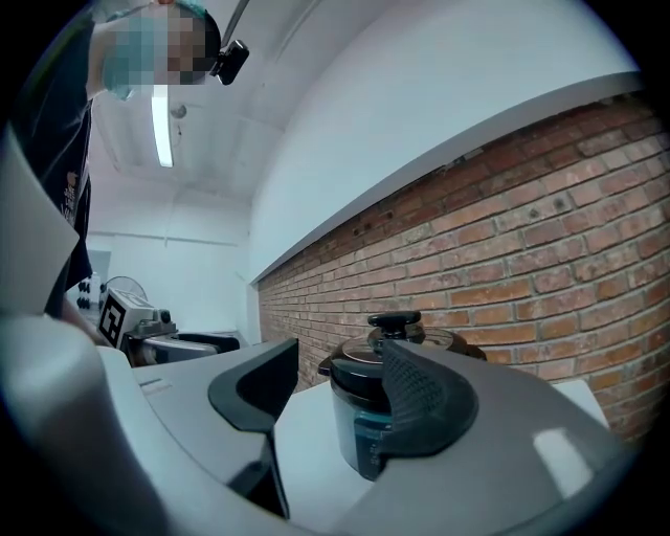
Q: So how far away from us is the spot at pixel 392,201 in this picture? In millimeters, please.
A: 592 millimeters.
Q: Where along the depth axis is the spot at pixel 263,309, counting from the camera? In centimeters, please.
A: 213.6 centimeters.
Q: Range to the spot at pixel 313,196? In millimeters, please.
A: 815 millimeters.
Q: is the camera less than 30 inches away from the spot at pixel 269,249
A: Nope.
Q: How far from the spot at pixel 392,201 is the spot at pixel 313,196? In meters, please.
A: 0.432 meters.
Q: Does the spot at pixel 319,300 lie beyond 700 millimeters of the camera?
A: Yep.
